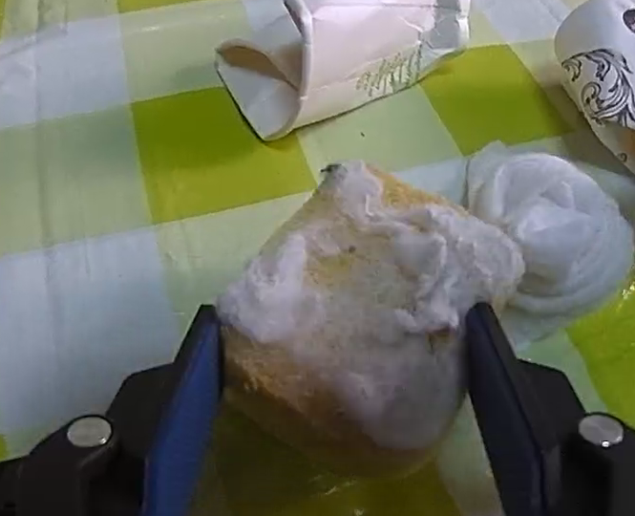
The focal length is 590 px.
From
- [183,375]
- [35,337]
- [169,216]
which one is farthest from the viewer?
[169,216]

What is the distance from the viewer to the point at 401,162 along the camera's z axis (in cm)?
20.8

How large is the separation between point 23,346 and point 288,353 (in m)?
0.094

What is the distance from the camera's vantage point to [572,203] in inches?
5.92

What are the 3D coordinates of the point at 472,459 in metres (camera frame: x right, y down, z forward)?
(0.042, 0.058, 0.156)

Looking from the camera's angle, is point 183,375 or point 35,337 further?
point 35,337

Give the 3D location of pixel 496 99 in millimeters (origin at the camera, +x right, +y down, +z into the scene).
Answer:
(74, -65, 231)

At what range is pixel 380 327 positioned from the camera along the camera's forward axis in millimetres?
117

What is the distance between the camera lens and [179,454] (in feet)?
0.294

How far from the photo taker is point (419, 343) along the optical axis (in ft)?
0.377

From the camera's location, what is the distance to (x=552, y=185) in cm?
15.4

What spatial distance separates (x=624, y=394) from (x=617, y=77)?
11.2 centimetres

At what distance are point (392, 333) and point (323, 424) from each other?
0.074 feet

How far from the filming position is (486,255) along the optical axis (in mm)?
124

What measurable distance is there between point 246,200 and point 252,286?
0.077m

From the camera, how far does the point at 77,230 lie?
181 millimetres

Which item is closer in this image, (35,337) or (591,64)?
(35,337)

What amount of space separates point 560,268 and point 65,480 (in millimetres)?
125

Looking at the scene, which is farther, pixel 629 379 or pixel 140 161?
pixel 140 161

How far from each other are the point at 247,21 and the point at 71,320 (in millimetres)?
150

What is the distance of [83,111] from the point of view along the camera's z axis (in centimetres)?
20.7

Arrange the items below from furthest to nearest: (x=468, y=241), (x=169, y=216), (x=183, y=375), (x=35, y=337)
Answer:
(x=169, y=216), (x=35, y=337), (x=468, y=241), (x=183, y=375)

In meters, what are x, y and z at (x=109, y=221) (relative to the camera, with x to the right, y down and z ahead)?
(-0.068, -0.011, 0.184)
